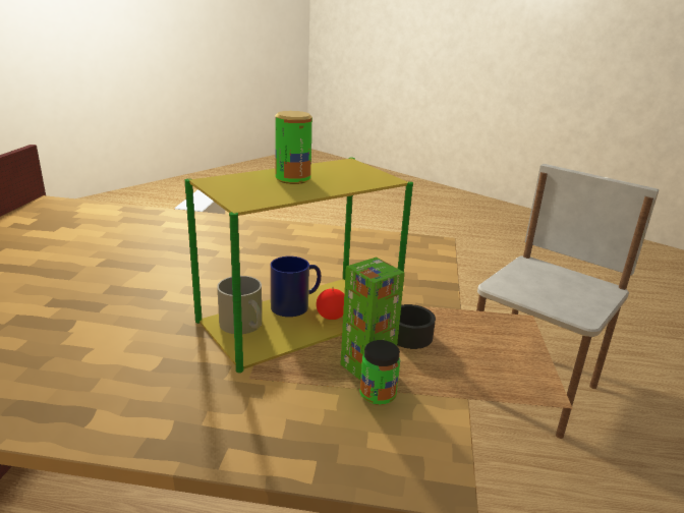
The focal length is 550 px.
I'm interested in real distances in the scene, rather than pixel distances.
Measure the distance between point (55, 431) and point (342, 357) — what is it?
471mm

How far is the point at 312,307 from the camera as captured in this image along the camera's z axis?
1.196 meters

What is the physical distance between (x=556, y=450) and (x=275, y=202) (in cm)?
151.2

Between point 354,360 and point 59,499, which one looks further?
point 59,499

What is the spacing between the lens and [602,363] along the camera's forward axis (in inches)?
85.60

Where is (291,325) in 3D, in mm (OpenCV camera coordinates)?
(-103, 140, 1130)

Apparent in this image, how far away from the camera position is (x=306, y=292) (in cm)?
116.2

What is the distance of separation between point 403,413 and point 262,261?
0.634 metres

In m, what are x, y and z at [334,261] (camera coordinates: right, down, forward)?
(-0.020, 0.012, 1.428)

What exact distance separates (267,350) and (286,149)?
37.6 centimetres

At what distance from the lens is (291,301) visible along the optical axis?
1.143 m

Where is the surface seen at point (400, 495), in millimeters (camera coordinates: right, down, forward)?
(81, 329, 760)

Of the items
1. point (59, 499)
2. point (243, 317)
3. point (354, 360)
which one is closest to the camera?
point (354, 360)

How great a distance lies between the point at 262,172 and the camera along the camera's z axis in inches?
42.25

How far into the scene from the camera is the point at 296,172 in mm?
1004

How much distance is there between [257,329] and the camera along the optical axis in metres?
1.109

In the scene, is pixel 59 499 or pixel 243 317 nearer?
pixel 243 317

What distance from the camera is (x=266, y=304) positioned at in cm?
119.9

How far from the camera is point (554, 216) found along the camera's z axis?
213.4 centimetres

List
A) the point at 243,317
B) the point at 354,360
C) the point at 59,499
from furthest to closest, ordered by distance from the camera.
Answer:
1. the point at 59,499
2. the point at 243,317
3. the point at 354,360

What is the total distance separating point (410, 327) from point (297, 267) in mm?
286

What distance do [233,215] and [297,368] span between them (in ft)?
1.042
